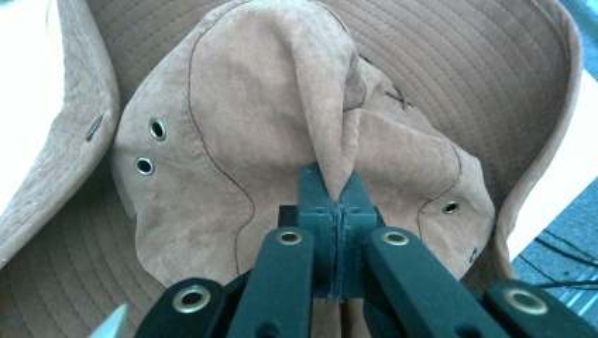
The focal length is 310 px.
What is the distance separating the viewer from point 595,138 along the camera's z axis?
366 mm

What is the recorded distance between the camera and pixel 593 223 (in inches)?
36.57

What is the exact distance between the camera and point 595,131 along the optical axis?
1.204ft
